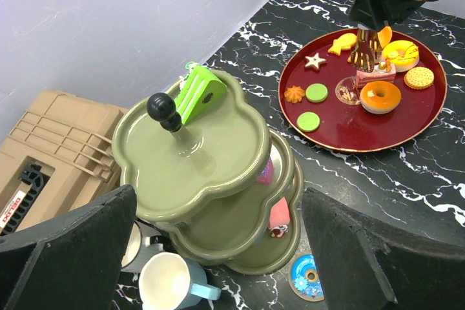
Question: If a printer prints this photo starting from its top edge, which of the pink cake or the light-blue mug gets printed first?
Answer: the pink cake

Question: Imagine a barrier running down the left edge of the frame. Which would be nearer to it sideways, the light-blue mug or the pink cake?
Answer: the light-blue mug

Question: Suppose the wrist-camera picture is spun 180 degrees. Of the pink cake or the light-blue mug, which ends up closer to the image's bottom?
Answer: the pink cake

